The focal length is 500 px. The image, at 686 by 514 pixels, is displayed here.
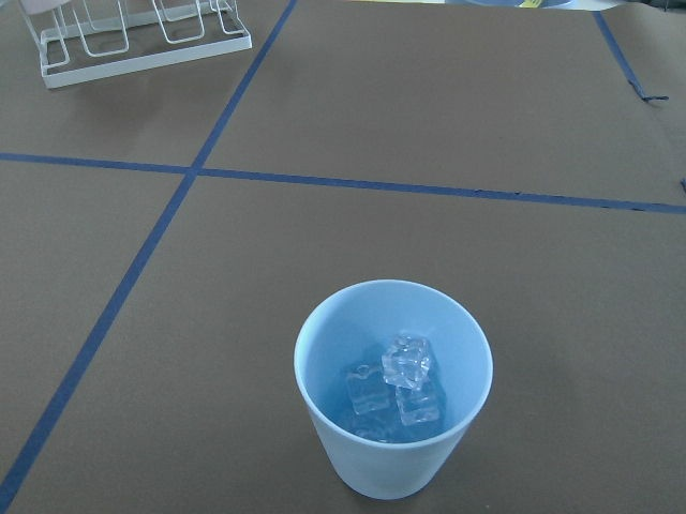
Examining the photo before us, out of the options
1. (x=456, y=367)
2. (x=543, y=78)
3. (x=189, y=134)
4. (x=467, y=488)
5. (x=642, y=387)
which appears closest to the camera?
(x=456, y=367)

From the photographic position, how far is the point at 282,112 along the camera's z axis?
1.593ft

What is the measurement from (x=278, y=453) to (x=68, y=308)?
0.174 metres

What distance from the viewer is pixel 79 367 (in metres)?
0.293

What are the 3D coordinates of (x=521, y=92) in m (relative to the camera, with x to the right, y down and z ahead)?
(0.180, -0.170, 0.505)

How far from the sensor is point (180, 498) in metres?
0.243

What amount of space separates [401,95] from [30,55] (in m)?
0.441

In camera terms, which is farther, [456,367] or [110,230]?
[110,230]

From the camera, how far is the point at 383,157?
0.432m

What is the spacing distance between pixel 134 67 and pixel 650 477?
1.908 ft

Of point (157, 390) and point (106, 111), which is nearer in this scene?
point (157, 390)

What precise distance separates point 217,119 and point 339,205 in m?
0.175

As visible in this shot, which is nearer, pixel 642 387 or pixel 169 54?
pixel 642 387

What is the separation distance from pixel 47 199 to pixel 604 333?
42.0cm

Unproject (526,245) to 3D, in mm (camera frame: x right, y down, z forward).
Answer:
(131, -10, 356)

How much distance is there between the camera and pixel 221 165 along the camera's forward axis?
42.8cm

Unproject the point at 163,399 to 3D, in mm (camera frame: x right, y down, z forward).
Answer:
(-101, 78, 279)

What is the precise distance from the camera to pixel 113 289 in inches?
13.18

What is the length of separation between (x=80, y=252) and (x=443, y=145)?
1.005 ft

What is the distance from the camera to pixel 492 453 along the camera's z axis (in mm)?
255

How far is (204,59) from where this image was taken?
1.865 feet

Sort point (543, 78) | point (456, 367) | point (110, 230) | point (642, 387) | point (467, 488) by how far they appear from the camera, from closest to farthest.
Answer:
point (456, 367) < point (467, 488) < point (642, 387) < point (110, 230) < point (543, 78)

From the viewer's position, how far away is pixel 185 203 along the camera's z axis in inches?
15.53
